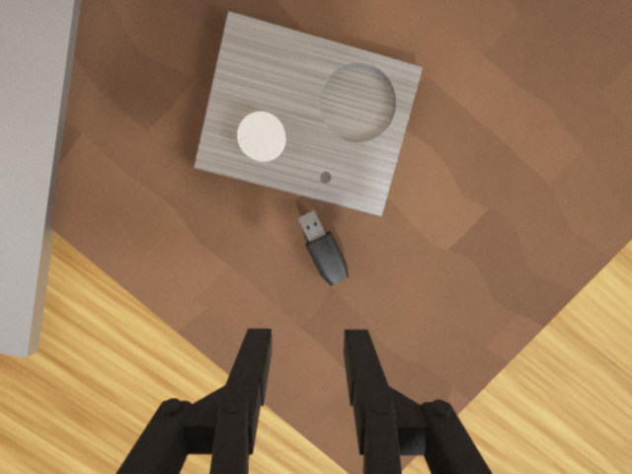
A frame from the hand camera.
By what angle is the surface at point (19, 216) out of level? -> 0 deg.
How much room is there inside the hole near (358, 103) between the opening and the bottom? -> 0.4 centimeters.
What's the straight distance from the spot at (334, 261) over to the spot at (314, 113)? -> 6.4 centimeters.
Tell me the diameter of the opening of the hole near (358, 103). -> 3.3 centimeters.
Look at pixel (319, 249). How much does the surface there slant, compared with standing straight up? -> 88 deg.
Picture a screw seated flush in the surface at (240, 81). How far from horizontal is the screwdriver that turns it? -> 90 deg.
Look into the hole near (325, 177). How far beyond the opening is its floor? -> 0.3 centimeters.
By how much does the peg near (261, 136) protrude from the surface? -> 0.7 centimeters.
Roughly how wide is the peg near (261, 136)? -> 1.9 centimeters.
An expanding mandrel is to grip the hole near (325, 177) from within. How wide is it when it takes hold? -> 0.5 centimeters.
